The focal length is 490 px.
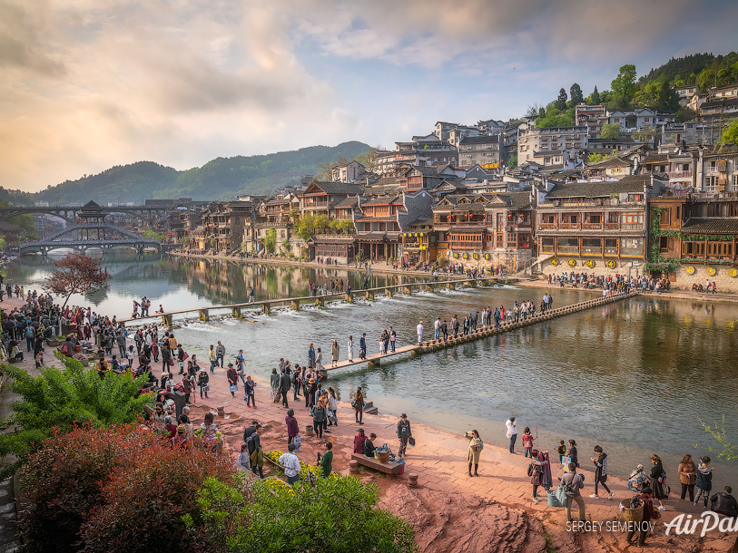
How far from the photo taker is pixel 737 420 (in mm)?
19528

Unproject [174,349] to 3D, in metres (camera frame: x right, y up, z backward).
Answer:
(-11.68, -4.40, -29.53)

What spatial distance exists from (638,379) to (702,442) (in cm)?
752

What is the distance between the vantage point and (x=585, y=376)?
83.3 feet

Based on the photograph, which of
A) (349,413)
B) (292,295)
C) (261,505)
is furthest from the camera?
(292,295)

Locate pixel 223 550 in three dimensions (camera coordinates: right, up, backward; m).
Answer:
(-2.11, -3.99, -7.13)

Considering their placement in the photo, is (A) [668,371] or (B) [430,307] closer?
(A) [668,371]

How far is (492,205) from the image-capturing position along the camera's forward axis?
66.7 metres

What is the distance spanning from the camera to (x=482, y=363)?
2825 centimetres

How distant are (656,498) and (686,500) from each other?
1.03 meters

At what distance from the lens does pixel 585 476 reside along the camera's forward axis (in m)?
14.3

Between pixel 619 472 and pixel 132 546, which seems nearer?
pixel 132 546

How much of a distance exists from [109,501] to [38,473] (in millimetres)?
2242

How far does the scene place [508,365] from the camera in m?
27.7

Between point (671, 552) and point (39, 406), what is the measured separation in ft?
47.6

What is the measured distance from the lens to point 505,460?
15224mm

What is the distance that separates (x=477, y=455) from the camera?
13897 millimetres

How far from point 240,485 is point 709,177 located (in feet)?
220

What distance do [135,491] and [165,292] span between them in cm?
5781

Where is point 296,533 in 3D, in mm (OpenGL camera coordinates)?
(-971, -3448, -6573)

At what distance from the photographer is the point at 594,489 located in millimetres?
13388

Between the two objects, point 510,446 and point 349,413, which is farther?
point 349,413

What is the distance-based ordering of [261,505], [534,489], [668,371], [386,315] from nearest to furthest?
[261,505] < [534,489] < [668,371] < [386,315]
